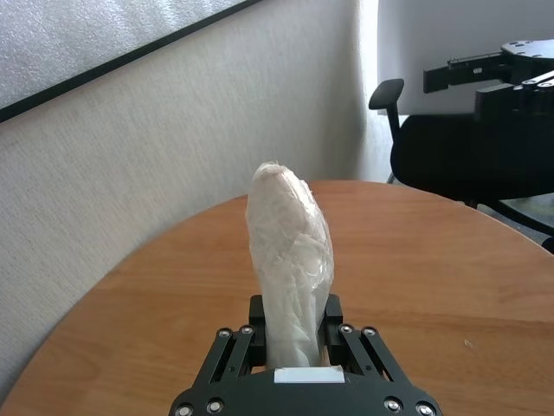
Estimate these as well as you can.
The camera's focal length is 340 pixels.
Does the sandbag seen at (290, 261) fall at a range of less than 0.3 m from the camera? Yep.
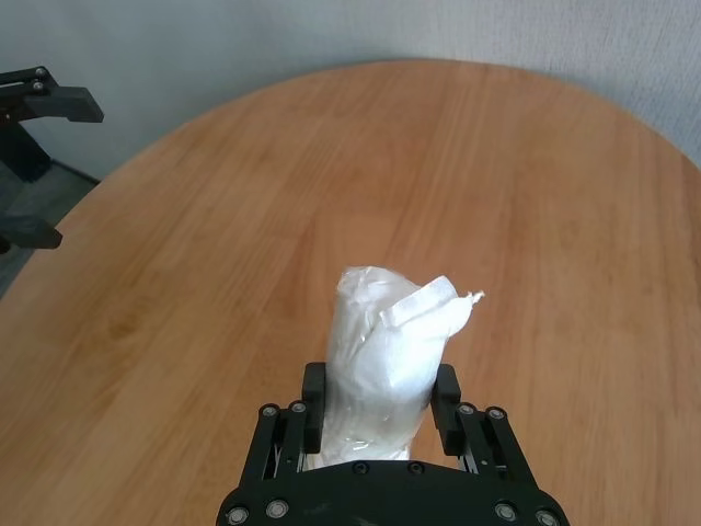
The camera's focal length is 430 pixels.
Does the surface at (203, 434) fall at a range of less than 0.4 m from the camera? Yep.
